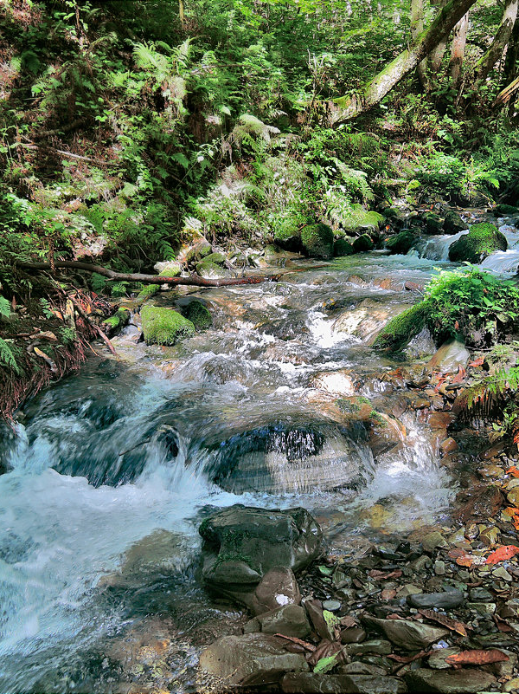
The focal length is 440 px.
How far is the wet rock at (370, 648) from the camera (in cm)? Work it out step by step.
Opposite edges: (344, 648), (391, 647)
Real size ≈ 28.1 cm
Size in the image = sqrt((391 - 344)^2 + (648 - 647)^2) = 47 px
Depth = focal length * real size / size in the image = 440 * 28.1 / 47 = 263.1 cm
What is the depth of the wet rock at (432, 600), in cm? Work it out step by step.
Opposite edges: (408, 602), (464, 597)
Real size ≈ 37.9 cm
Size in the image = sqrt((464 - 408)^2 + (602 - 597)^2) = 56 px
Depth = focal length * real size / size in the image = 440 * 37.9 / 56 = 297.8 cm
